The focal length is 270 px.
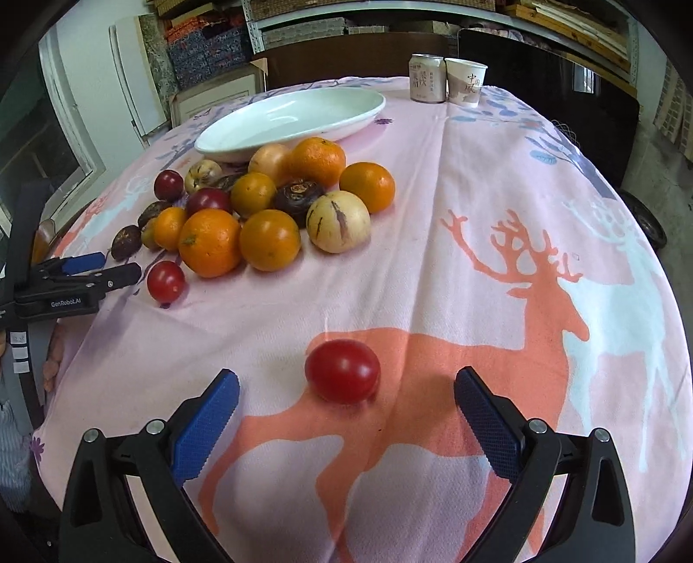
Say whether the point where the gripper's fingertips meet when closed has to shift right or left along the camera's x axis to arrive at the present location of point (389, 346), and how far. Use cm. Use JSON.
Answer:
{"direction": "right", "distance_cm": 1.9}

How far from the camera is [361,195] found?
16.8 cm

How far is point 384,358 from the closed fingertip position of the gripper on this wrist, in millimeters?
19

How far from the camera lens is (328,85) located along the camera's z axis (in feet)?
1.516

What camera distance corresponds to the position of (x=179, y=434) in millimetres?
61

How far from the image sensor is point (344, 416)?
108 millimetres

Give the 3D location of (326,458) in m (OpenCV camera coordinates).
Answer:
(-0.009, 0.068, 0.097)

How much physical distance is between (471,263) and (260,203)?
0.149 metres

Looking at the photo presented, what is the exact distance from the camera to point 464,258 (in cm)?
15.0

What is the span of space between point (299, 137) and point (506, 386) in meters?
0.248

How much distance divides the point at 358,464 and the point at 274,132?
1.222ft

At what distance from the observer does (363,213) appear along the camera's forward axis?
15.2 cm

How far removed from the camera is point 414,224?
0.562 feet

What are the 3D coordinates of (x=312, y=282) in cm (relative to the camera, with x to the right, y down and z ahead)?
(-2.1, -0.8, 15.5)

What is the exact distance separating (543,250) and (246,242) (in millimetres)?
192

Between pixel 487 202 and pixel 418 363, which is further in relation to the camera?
pixel 487 202

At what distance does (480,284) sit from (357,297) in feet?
0.231

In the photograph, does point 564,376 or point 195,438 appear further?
point 564,376

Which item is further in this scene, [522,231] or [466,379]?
[522,231]

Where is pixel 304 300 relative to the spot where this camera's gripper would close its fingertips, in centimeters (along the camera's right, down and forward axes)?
(-2.5, -3.4, 1.8)

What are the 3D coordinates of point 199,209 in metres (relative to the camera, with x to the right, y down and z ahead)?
(-0.110, -0.064, 0.168)

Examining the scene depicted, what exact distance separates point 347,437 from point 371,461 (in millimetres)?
15

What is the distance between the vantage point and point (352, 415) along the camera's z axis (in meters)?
0.108

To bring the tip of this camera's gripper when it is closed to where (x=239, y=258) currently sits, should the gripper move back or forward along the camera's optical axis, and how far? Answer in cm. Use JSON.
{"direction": "forward", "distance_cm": 3.2}

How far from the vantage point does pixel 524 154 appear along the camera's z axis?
0.208 meters

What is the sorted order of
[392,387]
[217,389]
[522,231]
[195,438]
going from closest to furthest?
[195,438] → [217,389] → [392,387] → [522,231]

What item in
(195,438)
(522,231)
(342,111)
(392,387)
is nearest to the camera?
(195,438)
